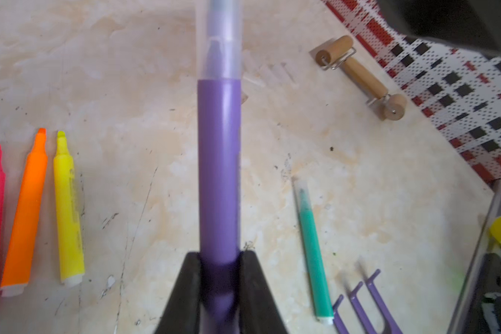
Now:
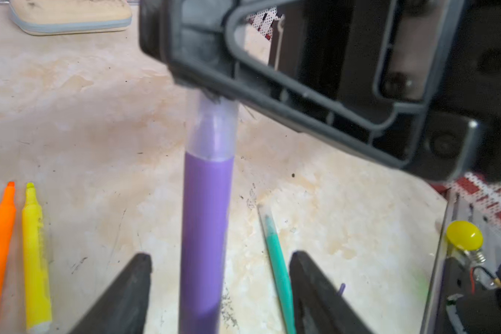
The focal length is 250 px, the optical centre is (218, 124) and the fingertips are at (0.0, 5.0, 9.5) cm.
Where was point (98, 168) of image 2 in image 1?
[128, 122]
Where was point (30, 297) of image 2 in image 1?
[63, 247]
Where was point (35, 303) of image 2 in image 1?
[69, 254]
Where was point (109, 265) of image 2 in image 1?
[140, 223]
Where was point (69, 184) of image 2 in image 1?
[100, 136]
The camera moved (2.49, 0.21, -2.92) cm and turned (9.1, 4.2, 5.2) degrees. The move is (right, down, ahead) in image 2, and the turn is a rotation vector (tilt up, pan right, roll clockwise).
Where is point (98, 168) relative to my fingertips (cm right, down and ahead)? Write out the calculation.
Match in image 1: (128, 122)
Lens distortion: small
Without the rotation = (128, 122) rotated by (-9.1, -4.2, -5.2) degrees = (107, 172)
Disparity in x = 107 - 98 = 9 px, too small to triangulate
Depth by eye ≈ 28.8 cm
Right of the camera ≈ -13.9 cm
Down from the camera ≈ 4.7 cm
From the fingertips = (right, down, depth) - fingertips = (-13.9, 4.7, 28.8) - (0.0, 5.0, 9.5) = (-13.9, -0.3, 19.3) cm
Is that point where the fingertips would close? no
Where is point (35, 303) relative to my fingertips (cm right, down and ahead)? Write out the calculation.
Match in image 1: (69, 254)
Lens distortion: small, but non-square pixels can throw off triangulation
Depth by eye ≈ 19.2 cm
Right of the camera ≈ -14.1 cm
Down from the camera ≈ 12.9 cm
From the fingertips = (right, down, depth) - fingertips = (-14.1, 12.9, 19.2) - (0.0, 5.0, 9.5) = (-14.1, 7.9, 9.7) cm
Is that point where the fingertips would close? no
